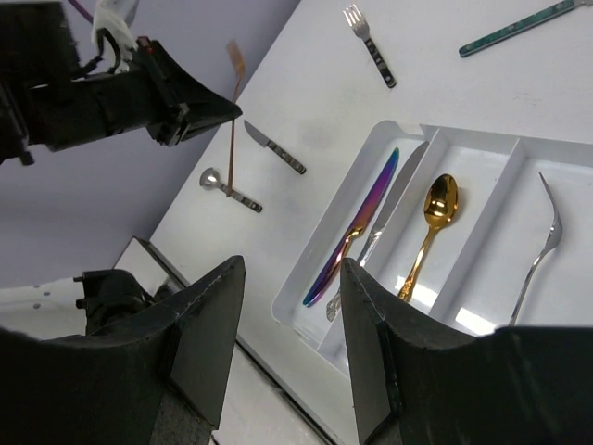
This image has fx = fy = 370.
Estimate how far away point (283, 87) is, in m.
0.67
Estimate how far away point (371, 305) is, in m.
0.09
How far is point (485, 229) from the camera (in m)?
0.33
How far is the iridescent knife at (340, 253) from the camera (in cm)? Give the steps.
Real size ≈ 20.2 cm
Endpoints: (309, 306), (398, 159)
Size in pixels = sqrt((398 - 309)^2 + (306 - 159)^2) = 172 px
Depth = focal length * real size / size in pixels = 370 * 20.2 / 172 = 43.5 cm
